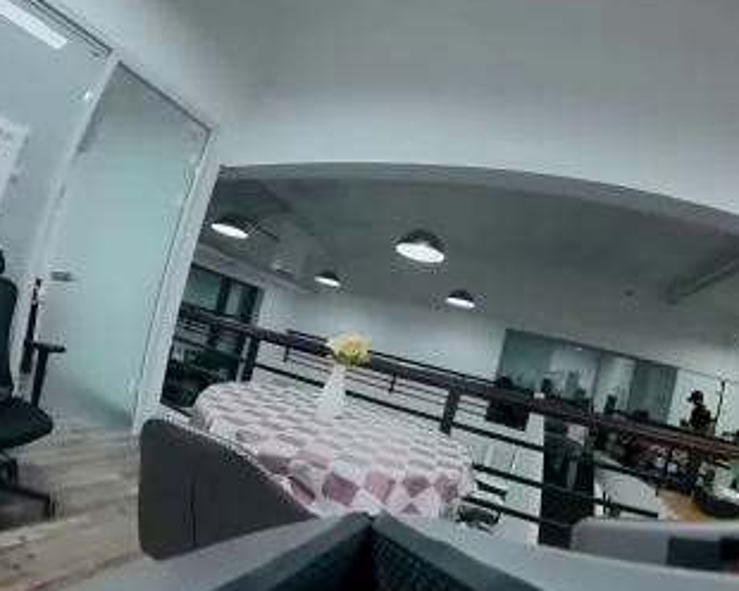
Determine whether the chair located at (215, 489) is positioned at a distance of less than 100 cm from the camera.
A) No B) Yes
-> B)
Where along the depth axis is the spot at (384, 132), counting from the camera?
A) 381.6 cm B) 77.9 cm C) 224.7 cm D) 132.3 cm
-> C)
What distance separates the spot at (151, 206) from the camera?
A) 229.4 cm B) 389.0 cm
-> A)
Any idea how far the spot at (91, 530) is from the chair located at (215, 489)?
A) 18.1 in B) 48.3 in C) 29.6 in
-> B)
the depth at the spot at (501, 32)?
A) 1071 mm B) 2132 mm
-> B)
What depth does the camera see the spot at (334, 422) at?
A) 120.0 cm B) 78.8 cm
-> A)
